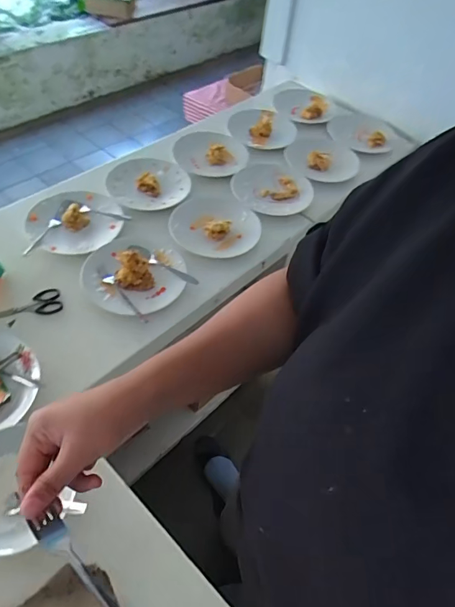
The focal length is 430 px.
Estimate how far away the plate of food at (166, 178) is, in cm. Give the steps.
Edge pixels: (105, 184), (191, 184)
True span ~ 21.3 cm
Apparent span = 191 - 105 = 86 px
Depth = focal length * true span / apparent span = 430 * 21.3 / 86 = 106.5 cm
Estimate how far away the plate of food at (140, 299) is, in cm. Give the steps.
Edge pixels: (80, 271), (187, 271)
True span ~ 21.3 cm
Apparent span = 187 - 80 = 107 px
Depth = focal length * true span / apparent span = 430 * 21.3 / 107 = 85.6 cm
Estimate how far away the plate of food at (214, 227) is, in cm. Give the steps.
Edge pixels: (168, 227), (261, 227)
True span ~ 21.4 cm
Apparent span = 261 - 168 = 93 px
Depth = focal length * true span / apparent span = 430 * 21.4 / 93 = 98.9 cm
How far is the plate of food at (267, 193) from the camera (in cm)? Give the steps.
Edge pixels: (230, 188), (313, 189)
True span ~ 21.1 cm
Apparent span = sqrt((313 - 230)**2 + (189 - 188)**2) = 83 px
Depth = focal length * true span / apparent span = 430 * 21.1 / 83 = 109.3 cm
